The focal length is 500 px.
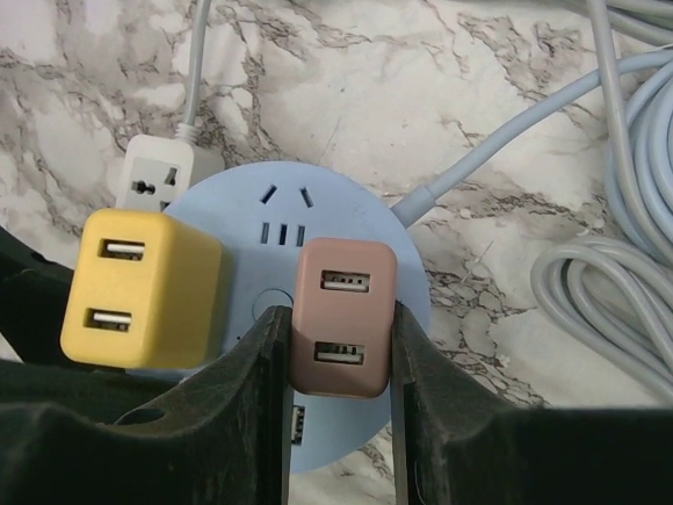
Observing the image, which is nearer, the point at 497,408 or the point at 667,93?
the point at 497,408

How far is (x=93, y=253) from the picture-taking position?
12.9 centimetres

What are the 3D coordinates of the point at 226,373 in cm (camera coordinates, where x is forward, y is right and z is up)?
(9.5, -2.0, -2.2)

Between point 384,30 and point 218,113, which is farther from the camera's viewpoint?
point 218,113

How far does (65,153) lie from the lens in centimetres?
36.5

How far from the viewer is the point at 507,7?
10.51 inches

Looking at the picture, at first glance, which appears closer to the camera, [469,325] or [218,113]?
[469,325]

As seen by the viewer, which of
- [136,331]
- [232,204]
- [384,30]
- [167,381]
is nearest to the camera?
[136,331]

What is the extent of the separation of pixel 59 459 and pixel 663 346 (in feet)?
0.792

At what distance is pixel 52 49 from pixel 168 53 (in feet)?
0.337

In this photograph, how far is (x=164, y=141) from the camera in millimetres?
293

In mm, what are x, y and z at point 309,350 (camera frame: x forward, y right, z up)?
(126, -7, -24)

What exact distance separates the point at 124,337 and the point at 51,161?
0.982ft

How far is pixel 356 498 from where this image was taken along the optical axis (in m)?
0.281

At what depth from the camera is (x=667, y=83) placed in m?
0.203

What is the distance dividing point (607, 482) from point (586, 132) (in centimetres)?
25.7

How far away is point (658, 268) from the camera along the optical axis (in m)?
0.217

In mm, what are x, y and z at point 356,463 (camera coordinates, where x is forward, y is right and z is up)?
(282, 12, -119)

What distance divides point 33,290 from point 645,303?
25.2 cm

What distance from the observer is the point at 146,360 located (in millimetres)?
128

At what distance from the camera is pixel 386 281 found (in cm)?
12.7

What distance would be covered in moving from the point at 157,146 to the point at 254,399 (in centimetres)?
23.4

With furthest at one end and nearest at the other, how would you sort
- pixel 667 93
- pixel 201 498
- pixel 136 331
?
pixel 667 93
pixel 136 331
pixel 201 498
